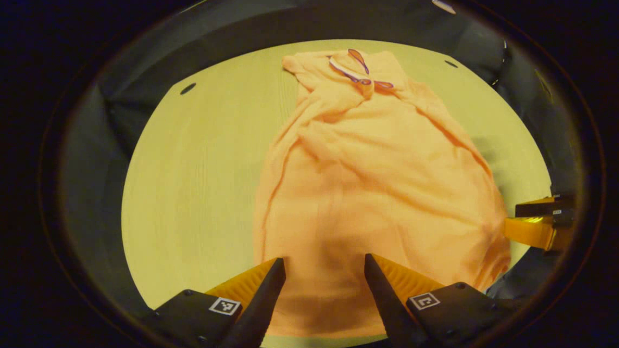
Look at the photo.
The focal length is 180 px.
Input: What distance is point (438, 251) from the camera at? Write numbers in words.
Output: thirteen centimetres
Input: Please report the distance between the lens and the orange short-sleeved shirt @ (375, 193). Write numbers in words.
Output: seventeen centimetres
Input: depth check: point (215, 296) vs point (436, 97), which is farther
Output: point (436, 97)
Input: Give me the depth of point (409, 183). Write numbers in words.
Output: seventeen centimetres
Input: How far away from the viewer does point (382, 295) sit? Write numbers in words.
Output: seven centimetres
